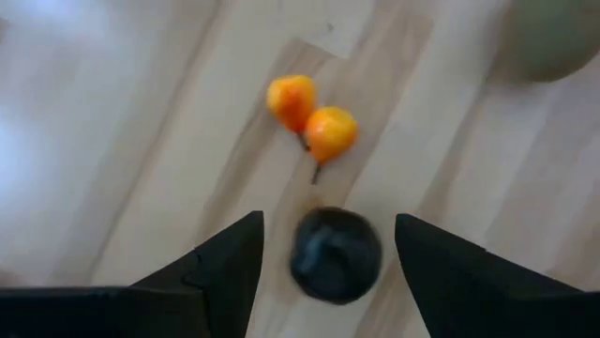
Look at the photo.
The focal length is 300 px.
Question: How much is the width of the dark ball at (x=336, y=253)?
(A) 28.7 cm (B) 15.6 cm (C) 4.6 cm (D) 8.5 cm
Answer: (C) 4.6 cm

Question: Compute the depth of the dark ball at (x=336, y=253) in camera coordinates.
(A) 15.5 cm (B) 69.0 cm (C) 32.7 cm
Answer: (A) 15.5 cm

